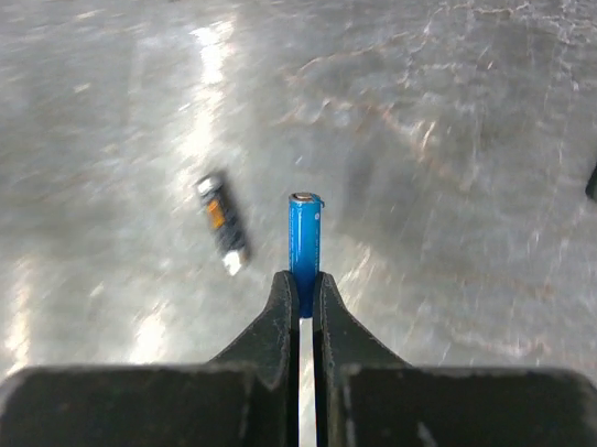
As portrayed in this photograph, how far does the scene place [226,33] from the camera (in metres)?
0.163

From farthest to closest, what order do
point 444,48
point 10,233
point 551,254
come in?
point 10,233 > point 551,254 > point 444,48

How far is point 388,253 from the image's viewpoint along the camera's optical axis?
0.185 metres

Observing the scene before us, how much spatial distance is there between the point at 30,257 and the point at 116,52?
11.3 centimetres

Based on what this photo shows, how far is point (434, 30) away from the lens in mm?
151

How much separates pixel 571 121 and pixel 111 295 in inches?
8.49

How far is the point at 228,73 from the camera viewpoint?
6.61 inches

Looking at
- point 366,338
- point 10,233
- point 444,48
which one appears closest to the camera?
point 366,338

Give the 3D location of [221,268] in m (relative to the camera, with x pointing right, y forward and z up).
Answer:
(-0.035, 0.200, -0.021)

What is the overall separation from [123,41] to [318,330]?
141 millimetres

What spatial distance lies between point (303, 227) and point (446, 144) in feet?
0.232

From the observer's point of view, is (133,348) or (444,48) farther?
(133,348)

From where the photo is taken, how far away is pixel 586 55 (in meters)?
0.146

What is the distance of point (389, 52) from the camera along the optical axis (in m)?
0.156

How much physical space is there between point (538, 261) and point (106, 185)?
0.189 metres

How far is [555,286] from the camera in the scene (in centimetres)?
17.8

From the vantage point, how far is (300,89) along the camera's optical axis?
16.6 cm

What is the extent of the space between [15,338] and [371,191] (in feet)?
0.685

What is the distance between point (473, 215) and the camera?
0.173 metres

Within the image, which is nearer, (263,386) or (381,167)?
(263,386)

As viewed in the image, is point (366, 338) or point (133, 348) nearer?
point (366, 338)

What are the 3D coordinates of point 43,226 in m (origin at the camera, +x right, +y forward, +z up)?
(-0.121, 0.208, -0.001)

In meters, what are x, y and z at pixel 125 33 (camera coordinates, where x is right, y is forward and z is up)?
(-0.067, 0.169, 0.074)
